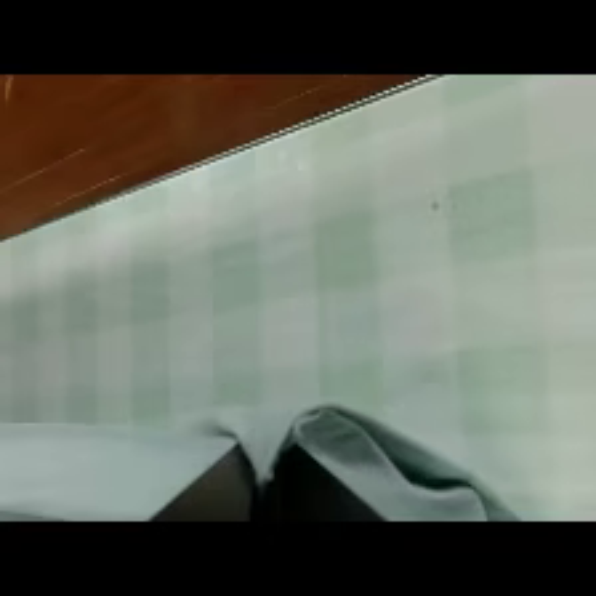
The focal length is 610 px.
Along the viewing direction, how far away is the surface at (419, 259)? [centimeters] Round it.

33

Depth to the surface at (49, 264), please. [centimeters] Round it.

53

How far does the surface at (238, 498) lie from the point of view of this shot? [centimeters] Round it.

14

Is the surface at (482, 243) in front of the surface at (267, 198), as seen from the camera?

Yes

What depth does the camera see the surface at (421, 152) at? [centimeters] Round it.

33

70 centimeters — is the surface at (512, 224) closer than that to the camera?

Yes

